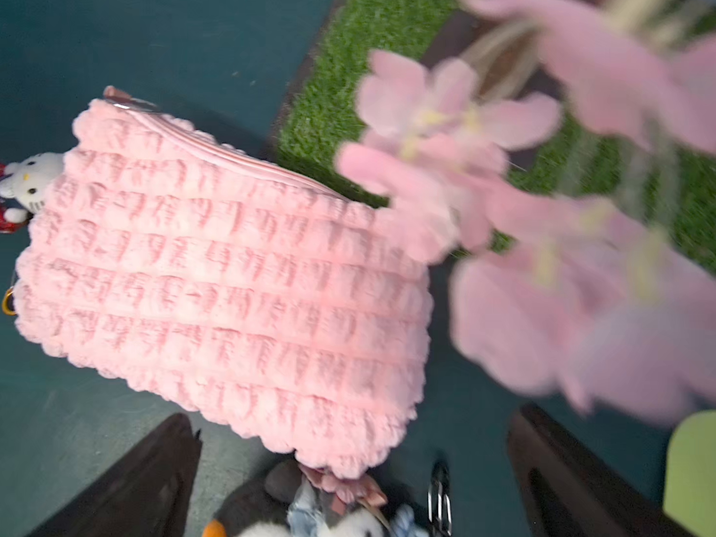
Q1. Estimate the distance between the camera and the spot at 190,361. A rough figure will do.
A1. Around 208 mm

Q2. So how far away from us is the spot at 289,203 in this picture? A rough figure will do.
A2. Around 226 mm

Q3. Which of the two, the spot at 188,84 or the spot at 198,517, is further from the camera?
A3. The spot at 188,84

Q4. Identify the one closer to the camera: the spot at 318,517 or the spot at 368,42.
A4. The spot at 318,517

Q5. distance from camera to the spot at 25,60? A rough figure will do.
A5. Around 331 mm

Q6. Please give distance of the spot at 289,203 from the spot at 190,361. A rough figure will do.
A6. Around 116 mm

